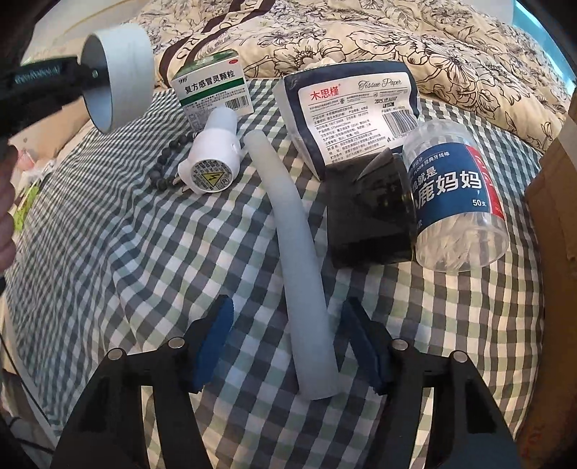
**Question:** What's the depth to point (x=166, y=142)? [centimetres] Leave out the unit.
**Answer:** 22.9

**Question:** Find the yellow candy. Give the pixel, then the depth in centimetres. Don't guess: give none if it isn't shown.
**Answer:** none

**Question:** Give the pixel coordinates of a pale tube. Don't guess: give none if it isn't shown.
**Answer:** (x=298, y=260)

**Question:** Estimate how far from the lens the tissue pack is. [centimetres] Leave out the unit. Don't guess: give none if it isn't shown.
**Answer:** 13.8

